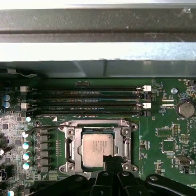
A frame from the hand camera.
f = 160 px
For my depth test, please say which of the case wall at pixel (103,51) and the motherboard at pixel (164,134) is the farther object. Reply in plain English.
Given the case wall at pixel (103,51) and the motherboard at pixel (164,134), the farther one from the lens is the motherboard.
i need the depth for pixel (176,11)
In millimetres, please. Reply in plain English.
Seen from the camera, pixel (176,11) lies at a depth of 57 millimetres.
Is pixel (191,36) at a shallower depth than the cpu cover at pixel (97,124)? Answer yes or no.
yes
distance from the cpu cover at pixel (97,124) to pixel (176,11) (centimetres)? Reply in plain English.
The cpu cover at pixel (97,124) and pixel (176,11) are 16.7 centimetres apart.
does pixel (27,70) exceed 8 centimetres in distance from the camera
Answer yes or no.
yes
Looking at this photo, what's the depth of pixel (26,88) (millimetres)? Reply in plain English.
From the lens, pixel (26,88) is about 195 millimetres away.
